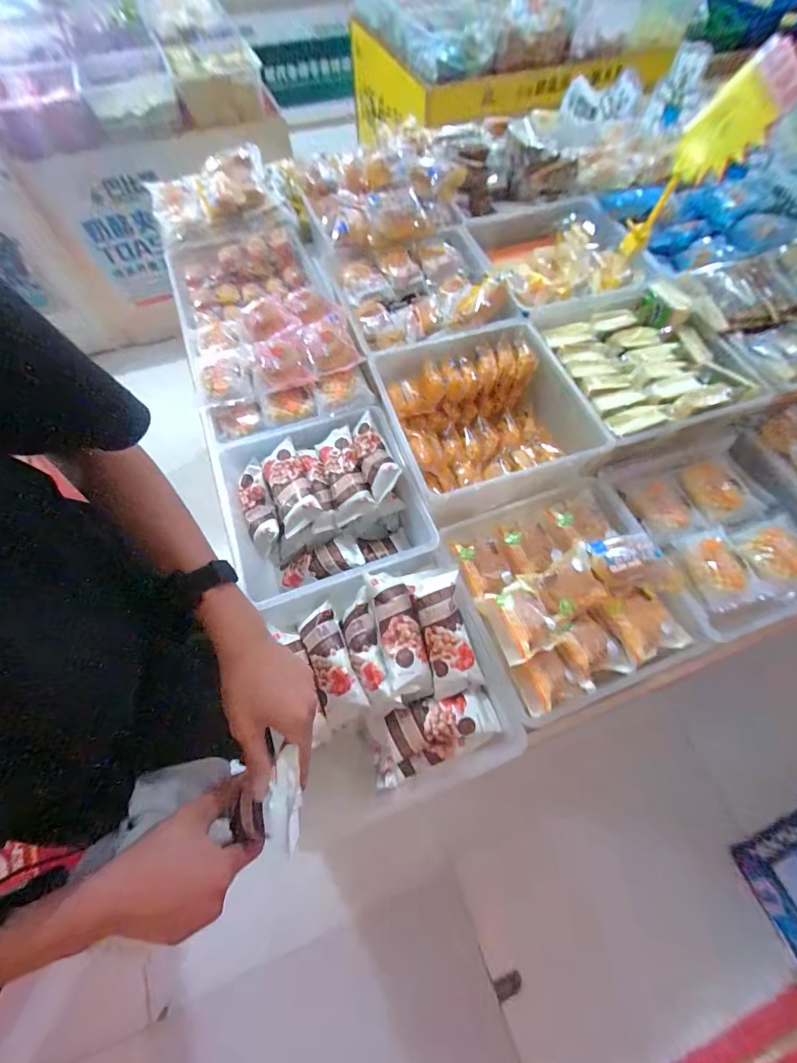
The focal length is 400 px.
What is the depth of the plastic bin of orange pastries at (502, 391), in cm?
65.0
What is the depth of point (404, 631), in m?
0.53
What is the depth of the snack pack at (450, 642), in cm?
53.7
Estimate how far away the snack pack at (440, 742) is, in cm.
53.5
